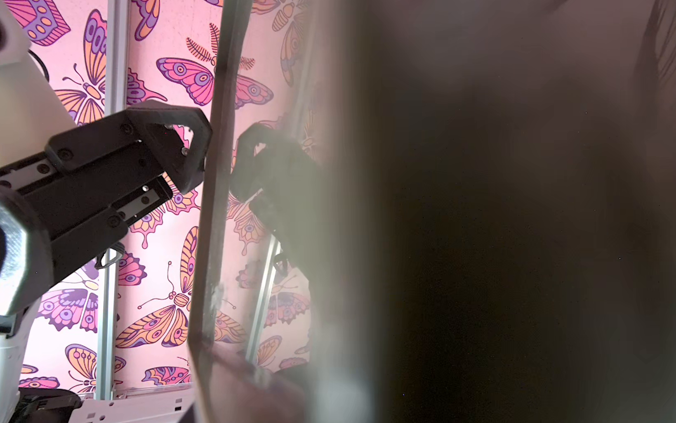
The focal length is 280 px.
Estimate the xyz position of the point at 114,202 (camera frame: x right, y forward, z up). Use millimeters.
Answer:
(-144, 165, 6)

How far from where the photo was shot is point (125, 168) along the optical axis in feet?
0.57

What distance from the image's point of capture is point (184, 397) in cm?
40.5

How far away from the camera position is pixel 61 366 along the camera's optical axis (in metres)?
0.57

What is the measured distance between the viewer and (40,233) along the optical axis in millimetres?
92

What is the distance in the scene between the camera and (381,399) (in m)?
0.10

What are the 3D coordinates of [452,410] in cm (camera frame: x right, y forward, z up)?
(3.7, 9.6, -6.1)

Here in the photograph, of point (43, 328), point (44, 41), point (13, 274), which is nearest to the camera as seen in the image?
point (13, 274)

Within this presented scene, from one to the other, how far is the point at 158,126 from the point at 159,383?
777 mm

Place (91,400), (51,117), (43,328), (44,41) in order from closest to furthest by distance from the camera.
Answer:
(51,117) < (91,400) < (44,41) < (43,328)

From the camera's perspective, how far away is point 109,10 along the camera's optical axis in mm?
468

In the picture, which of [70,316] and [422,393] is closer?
[422,393]

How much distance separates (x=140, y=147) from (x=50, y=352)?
719mm

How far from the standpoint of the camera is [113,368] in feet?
2.01

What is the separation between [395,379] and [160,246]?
26.71 inches

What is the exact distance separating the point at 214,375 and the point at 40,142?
158mm

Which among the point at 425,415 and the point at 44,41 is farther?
the point at 44,41

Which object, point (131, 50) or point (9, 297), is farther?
point (131, 50)

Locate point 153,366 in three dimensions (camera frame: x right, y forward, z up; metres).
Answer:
(-0.476, 0.666, -0.372)

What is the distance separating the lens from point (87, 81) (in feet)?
1.60

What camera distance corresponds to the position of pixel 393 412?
95 mm

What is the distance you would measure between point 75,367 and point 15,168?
733 mm
